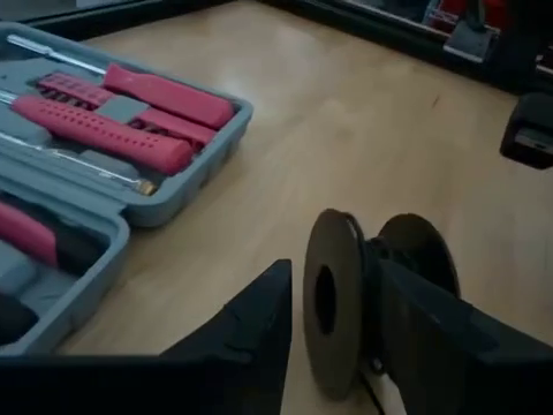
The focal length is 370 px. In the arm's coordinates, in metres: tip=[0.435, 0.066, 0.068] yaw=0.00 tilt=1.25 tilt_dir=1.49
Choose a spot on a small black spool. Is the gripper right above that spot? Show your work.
Small black spool: at (341, 280)
Where the gripper would land: (287, 381)
Offset right in the image ≈ 0.006 m
Offset up in the image ≈ 0.008 m
Image right, in the arm's axes = (cos(yaw), sin(yaw)) = (cos(0.00), sin(0.00)) = (1.000, 0.000)
Image up, in the arm's axes = (-sin(yaw), cos(yaw)) = (0.000, 1.000)
Move = offset right × image right + offset up × image up = 0.006 × (1.000, 0.000) + 0.008 × (0.000, 1.000) = (0.006, 0.008) m
Goal = tip + move = (0.435, 0.066) + (0.006, 0.008) = (0.441, 0.074) m
Distance to move = √(0.006² + 0.008²) = 0.010 m
Lined up (within 0.02 m)? 0.010 < 0.02, so yes
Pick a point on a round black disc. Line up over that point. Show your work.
Round black disc: at (332, 346)
Where the gripper would land: (287, 381)
Offset right in the image ≈ 0.009 m
Offset up in the image ≈ -0.002 m
Image right, in the arm's axes = (cos(yaw), sin(yaw)) = (cos(0.00), sin(0.00)) = (1.000, 0.000)
Image up, in the arm's axes = (-sin(yaw), cos(yaw)) = (0.000, 1.000)
Move = offset right × image right + offset up × image up = 0.009 × (1.000, 0.000) + (-0.002) × (0.000, 1.000) = (0.009, -0.002) m
Goal = tip + move = (0.435, 0.066) + (0.009, -0.002) = (0.444, 0.064) m
Distance to move = √(0.009² + (-0.002)²) = 0.009 m
Lined up before moving (within 0.02 m)? 0.009 < 0.02, so yes
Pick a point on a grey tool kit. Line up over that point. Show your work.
Grey tool kit: at (81, 142)
Where the gripper would land: (287, 381)
Offset right in the image ≈ -0.124 m
Offset up in the image ≈ 0.108 m
Image right, in the arm's axes = (cos(yaw), sin(yaw)) = (cos(0.00), sin(0.00)) = (1.000, 0.000)
Image up, in the arm's axes = (-sin(yaw), cos(yaw)) = (0.000, 1.000)
Move = offset right × image right + offset up × image up = -0.124 × (1.000, 0.000) + 0.108 × (0.000, 1.000) = (-0.124, 0.108) m
Goal = tip + move = (0.435, 0.066) + (-0.124, 0.108) = (0.311, 0.174) m
Distance to move = √((-0.124)² + 0.108²) = 0.164 m
Lined up before moving (within 0.02 m)? 0.164 ≥ 0.02, so no
